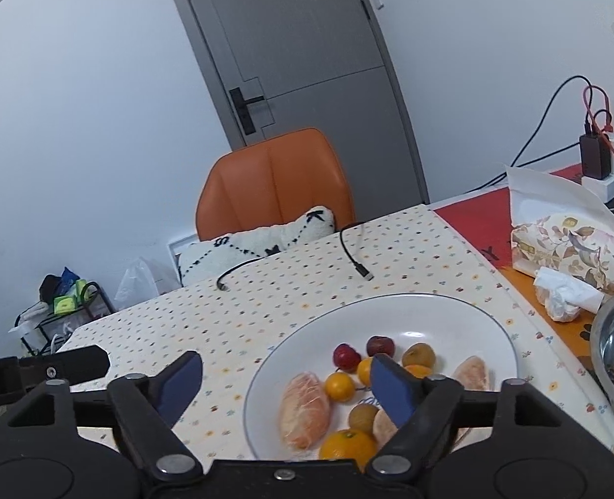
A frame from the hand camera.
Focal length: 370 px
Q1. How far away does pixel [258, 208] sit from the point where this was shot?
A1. Roughly 105.8 centimetres from the viewpoint.

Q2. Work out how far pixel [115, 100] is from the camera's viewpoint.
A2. About 156.4 centimetres.

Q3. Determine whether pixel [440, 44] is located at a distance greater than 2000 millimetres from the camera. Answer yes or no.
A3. No

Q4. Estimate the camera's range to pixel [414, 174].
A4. About 187.6 centimetres from the camera.

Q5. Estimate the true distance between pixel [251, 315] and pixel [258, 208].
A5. Estimated: 62.2 centimetres.

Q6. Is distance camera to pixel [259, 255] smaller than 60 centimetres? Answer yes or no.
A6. No

